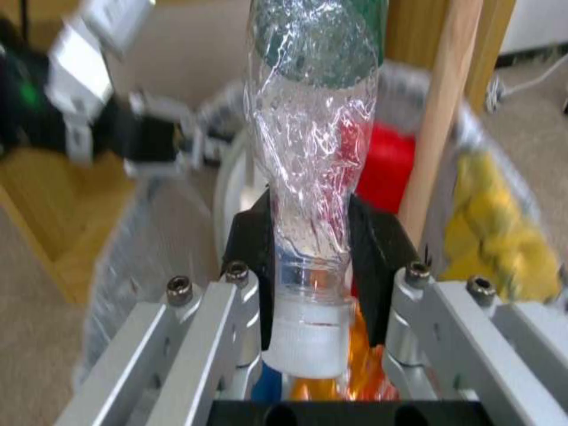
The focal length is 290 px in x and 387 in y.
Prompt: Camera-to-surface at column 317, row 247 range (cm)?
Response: 11.5 cm.

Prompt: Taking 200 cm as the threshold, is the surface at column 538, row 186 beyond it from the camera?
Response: No.

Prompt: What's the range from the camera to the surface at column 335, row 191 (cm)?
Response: 11.6 cm.

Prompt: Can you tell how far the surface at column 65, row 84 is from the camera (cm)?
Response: 16.2 cm.

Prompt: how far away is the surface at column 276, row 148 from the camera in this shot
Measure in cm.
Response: 11.2 cm.

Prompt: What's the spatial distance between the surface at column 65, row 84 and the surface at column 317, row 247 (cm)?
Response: 15.9 cm.

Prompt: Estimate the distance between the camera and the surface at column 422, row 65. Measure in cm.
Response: 44.9 cm.

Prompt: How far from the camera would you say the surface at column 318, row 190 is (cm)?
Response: 11.5 cm.

